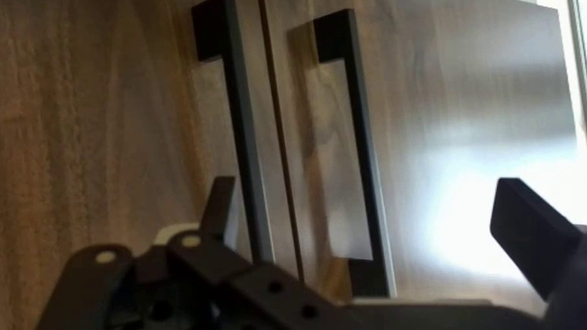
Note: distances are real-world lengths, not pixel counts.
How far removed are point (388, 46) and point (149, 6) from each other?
0.728 feet

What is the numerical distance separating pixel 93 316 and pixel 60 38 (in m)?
0.182

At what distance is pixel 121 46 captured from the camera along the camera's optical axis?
0.247 m

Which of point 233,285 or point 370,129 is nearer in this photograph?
point 233,285

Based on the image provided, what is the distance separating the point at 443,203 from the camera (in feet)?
1.512

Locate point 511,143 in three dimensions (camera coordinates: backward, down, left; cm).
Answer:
(-56.9, -2.6, -25.5)

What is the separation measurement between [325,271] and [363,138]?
0.323ft

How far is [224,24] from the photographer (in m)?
0.258

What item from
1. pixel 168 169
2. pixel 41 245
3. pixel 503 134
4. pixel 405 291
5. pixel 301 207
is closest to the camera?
pixel 41 245

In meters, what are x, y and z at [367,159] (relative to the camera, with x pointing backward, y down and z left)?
(-0.336, -0.004, -0.051)

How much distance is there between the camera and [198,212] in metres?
0.276

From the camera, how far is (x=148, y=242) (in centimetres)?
25.4

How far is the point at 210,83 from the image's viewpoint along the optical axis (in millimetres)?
285

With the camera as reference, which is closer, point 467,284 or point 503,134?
point 467,284

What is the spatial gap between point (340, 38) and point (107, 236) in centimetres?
20.2

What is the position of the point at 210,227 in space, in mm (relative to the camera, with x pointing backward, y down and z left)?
(-124, 16, 22)

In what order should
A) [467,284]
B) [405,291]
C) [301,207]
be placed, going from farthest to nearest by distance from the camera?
1. [467,284]
2. [405,291]
3. [301,207]

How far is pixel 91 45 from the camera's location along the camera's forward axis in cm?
23.7

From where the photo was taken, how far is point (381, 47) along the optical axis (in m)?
0.404

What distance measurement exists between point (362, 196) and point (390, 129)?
0.068 m

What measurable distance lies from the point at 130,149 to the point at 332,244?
0.167m

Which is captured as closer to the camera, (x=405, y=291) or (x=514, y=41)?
(x=405, y=291)

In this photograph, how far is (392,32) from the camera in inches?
16.37
